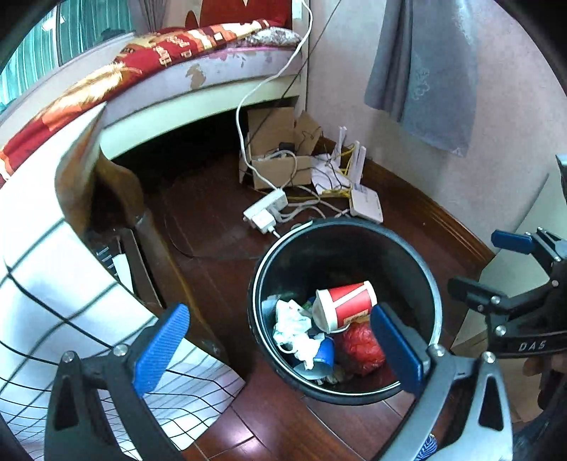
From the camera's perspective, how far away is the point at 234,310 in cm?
47.0

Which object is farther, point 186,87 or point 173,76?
point 186,87

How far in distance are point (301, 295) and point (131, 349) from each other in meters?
0.355

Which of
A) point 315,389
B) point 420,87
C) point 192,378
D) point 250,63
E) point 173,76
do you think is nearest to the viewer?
point 315,389

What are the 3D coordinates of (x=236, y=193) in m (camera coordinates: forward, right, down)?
(0.728, -0.138, -0.166)

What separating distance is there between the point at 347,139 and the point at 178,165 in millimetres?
752

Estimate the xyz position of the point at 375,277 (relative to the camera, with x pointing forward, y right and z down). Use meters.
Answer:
(0.337, 0.169, 0.060)

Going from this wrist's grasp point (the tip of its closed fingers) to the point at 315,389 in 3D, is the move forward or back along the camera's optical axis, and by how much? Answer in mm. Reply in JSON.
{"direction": "forward", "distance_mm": 32}

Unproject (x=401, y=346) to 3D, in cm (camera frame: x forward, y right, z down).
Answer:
(7.3, 5.3, 4.5)

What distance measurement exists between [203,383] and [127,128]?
2.073 feet

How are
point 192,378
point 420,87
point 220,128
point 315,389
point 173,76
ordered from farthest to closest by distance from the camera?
1. point 220,128
2. point 173,76
3. point 420,87
4. point 192,378
5. point 315,389

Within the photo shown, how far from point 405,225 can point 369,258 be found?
40.9 cm

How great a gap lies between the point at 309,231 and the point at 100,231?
2.064 feet

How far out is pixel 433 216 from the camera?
598mm

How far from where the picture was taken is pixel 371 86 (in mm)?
399

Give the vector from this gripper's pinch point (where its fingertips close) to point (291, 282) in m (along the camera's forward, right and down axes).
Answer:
(0.222, 0.025, 0.033)

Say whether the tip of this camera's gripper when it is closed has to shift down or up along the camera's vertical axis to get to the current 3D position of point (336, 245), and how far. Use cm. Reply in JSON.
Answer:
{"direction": "up", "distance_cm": 3.0}

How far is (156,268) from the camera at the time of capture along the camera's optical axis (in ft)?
1.421

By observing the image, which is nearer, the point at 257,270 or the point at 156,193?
the point at 257,270

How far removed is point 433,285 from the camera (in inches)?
8.81

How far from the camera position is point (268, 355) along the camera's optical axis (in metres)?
0.188

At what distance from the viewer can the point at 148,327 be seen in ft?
0.269

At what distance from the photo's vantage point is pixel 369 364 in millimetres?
270

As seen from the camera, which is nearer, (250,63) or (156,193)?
(250,63)

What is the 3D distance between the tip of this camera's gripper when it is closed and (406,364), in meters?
0.085

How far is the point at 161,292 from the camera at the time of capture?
397 millimetres

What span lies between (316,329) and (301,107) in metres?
0.860
